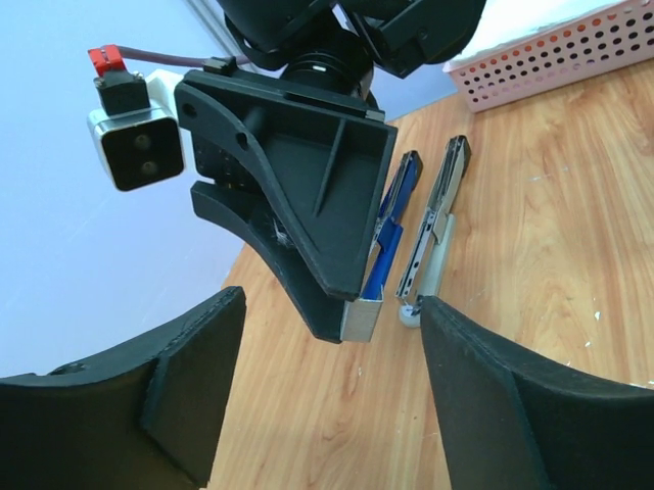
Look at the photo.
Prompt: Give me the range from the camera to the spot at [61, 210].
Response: 536 millimetres.

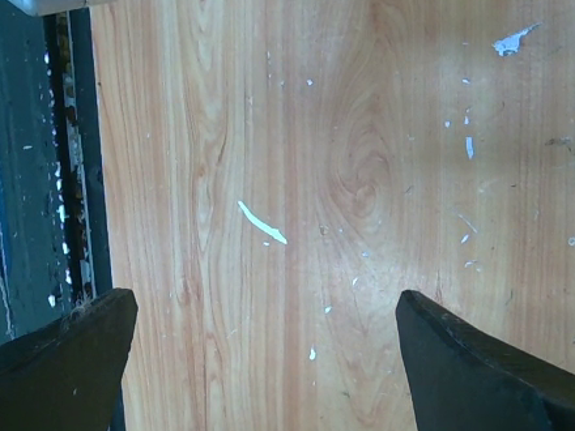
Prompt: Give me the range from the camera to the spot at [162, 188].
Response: 289 millimetres.

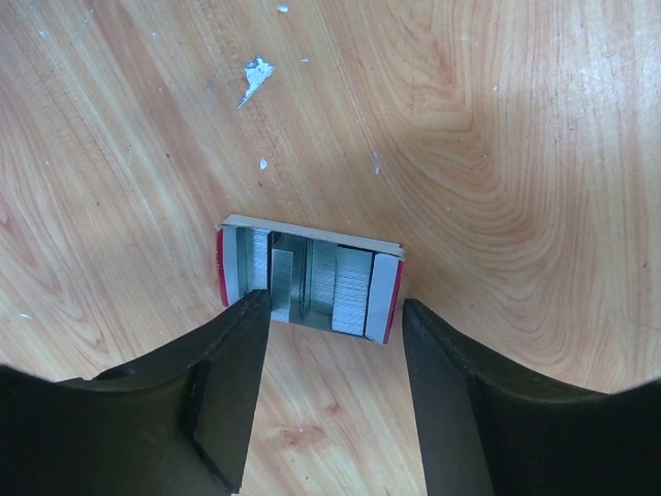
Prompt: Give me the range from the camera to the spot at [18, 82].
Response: 150 millimetres.

